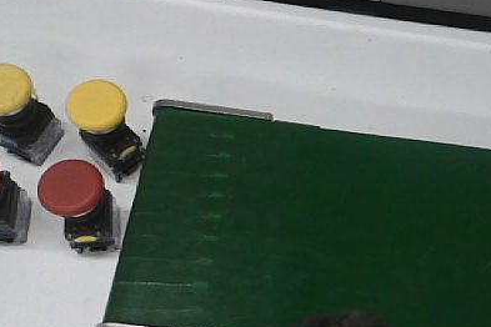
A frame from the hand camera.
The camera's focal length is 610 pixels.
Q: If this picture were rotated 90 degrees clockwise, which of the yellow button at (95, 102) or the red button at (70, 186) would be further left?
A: the red button
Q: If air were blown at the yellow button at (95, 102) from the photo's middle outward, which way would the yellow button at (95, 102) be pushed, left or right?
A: left
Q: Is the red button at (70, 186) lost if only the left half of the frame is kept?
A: no
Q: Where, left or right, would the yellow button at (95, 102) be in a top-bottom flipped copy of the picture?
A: left
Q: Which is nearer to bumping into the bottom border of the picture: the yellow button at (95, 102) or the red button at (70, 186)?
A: the red button
